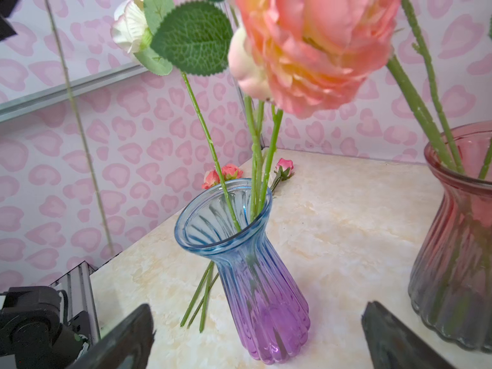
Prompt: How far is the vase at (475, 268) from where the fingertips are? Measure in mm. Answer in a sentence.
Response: From the fingertips, the distance to the vase at (475, 268) comes to 227 mm.

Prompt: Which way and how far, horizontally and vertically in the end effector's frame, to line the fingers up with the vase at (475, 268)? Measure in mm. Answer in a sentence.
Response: In the end effector's frame, pointing the fingers straight at the vase at (475, 268) calls for a shift of 201 mm to the right and 59 mm down.

